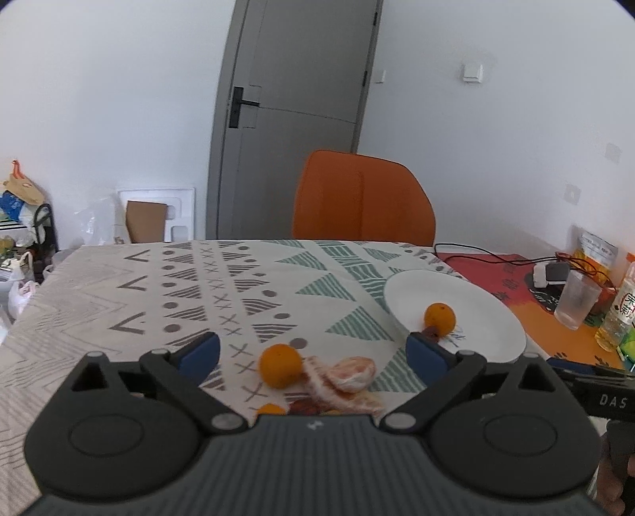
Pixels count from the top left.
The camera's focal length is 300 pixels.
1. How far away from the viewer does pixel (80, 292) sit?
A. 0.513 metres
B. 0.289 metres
B
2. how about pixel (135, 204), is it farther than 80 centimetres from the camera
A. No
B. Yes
B
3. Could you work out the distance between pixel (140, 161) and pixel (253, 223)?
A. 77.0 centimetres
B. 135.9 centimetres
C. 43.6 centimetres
A
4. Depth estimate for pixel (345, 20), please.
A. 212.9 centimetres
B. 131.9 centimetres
B
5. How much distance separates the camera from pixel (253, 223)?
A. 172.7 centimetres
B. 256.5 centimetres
A
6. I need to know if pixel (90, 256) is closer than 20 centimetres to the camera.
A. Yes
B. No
B
